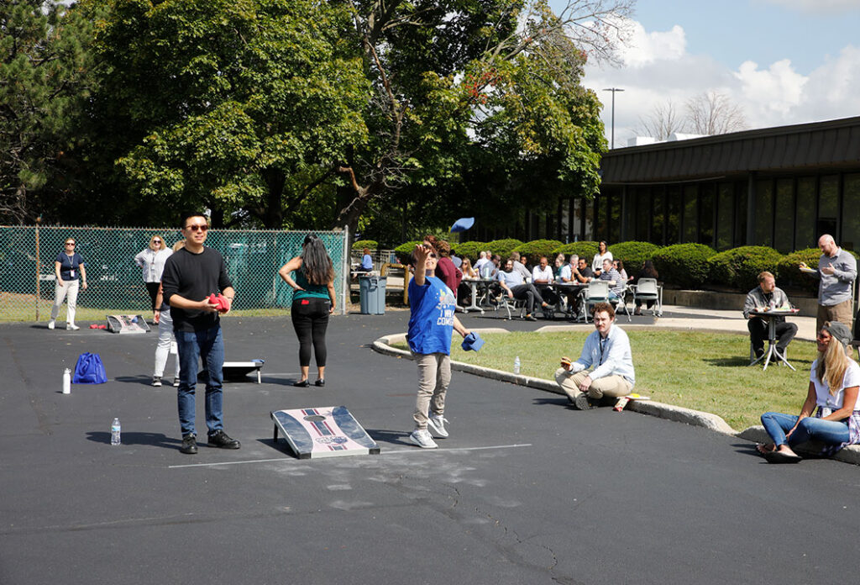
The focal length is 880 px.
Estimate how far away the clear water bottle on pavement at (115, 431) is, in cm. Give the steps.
Opposite edges: (115, 417), (115, 445)
Real span ~ 26.2 cm
Span in pixels = 445 - 417 = 28 px
Depth = focal length * real span / span in pixels = 880 * 26.2 / 28 = 823.4 cm
